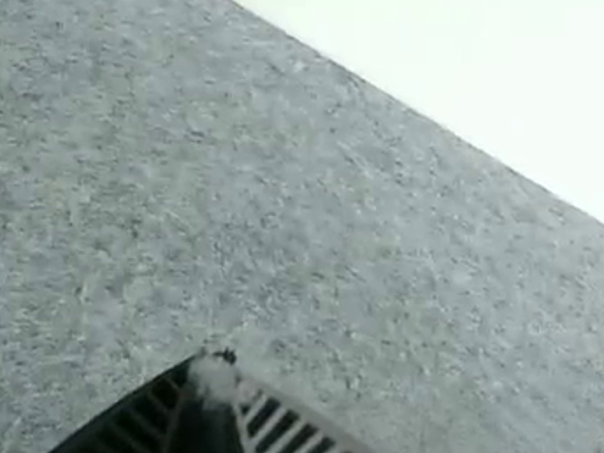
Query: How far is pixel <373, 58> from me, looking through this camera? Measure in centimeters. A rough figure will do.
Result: 45 cm
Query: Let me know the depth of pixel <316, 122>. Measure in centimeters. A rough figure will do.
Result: 40 cm
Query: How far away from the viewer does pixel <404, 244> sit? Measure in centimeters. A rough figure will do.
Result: 37 cm
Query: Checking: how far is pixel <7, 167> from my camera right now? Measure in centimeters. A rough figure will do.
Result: 29 cm
